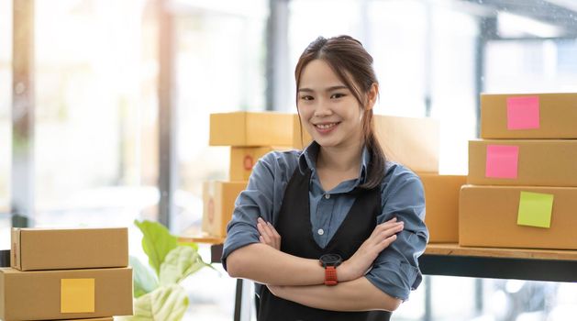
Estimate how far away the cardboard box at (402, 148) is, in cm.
303.7
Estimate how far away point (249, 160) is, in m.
3.299
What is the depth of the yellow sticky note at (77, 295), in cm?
266.4
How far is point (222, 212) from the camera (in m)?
3.260
